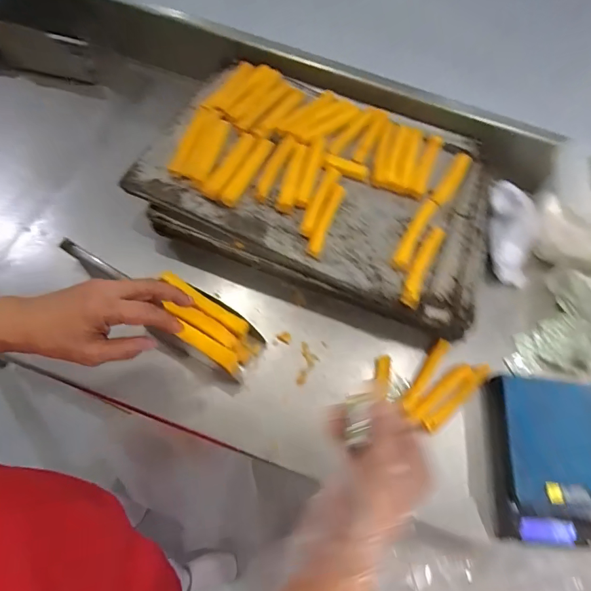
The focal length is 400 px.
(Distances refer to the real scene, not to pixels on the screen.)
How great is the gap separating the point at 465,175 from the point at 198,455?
89.6 cm

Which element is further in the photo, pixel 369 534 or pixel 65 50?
pixel 65 50

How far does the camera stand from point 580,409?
1.756ft

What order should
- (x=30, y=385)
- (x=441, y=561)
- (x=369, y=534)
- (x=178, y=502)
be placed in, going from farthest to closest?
1. (x=30, y=385)
2. (x=178, y=502)
3. (x=441, y=561)
4. (x=369, y=534)

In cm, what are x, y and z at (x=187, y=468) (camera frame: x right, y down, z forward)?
(-28.2, 45.1, 103.1)

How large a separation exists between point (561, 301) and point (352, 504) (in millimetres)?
474

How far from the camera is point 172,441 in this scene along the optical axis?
3.413 feet

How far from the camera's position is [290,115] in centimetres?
63.0

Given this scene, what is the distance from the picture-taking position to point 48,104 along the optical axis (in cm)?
74.0

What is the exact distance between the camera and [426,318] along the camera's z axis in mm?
521

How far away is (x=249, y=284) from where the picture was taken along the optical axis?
60.1 centimetres

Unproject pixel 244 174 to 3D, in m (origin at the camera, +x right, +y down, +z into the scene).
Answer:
(-0.075, -0.177, 0.581)

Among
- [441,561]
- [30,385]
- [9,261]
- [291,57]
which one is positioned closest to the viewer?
[441,561]

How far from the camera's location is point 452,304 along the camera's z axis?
549 mm

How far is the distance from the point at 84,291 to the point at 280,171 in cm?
33.9

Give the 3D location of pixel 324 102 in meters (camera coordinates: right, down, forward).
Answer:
(0.047, -0.321, 0.660)

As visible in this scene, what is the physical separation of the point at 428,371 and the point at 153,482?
32.87 inches

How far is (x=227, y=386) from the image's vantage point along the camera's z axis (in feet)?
1.750

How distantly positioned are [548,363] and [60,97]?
0.948m

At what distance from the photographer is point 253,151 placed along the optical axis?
0.598 meters

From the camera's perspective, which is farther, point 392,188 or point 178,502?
point 178,502

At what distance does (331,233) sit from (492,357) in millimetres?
290

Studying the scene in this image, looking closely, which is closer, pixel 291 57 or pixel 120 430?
pixel 291 57
